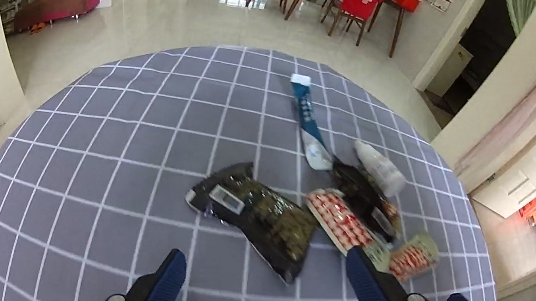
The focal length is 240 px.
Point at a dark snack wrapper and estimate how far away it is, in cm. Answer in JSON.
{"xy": [279, 230], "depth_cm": 14.7}
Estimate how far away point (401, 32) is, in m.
2.164
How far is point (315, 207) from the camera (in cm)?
16.2
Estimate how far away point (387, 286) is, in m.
0.077
